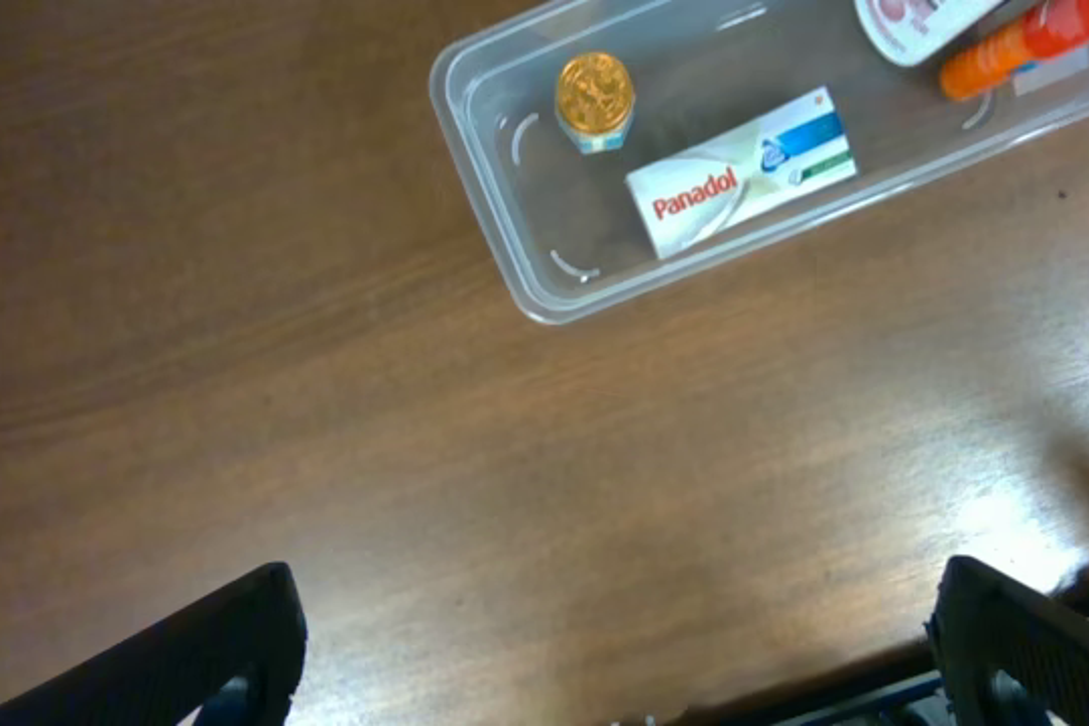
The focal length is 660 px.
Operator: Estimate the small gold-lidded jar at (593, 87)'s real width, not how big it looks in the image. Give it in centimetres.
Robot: 4.0 cm
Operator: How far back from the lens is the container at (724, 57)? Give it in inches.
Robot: 15.2 in
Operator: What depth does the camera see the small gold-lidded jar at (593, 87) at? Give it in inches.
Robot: 13.2 in
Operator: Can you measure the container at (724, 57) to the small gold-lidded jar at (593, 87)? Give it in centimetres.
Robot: 9.9 cm
